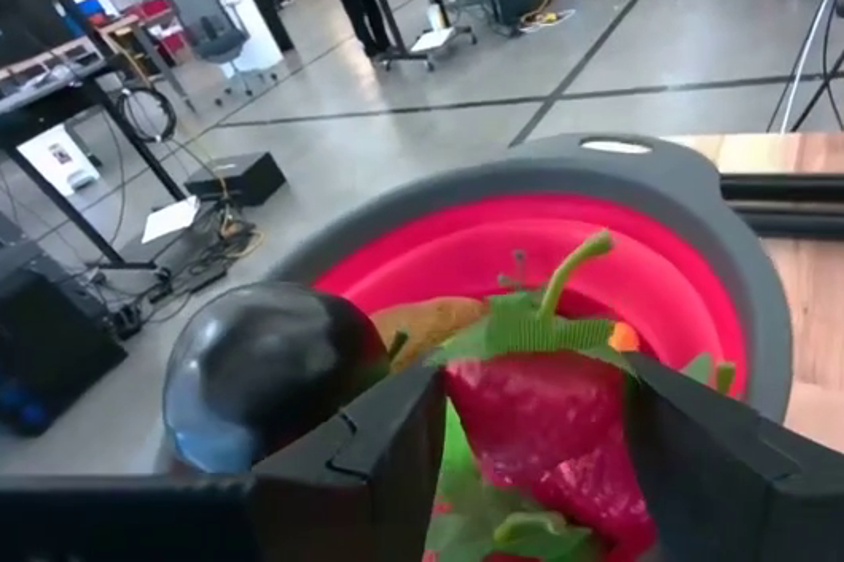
Give me the depth of the strawberry seen at (539, 419). Tell me briefly.
Looks like 4 in.
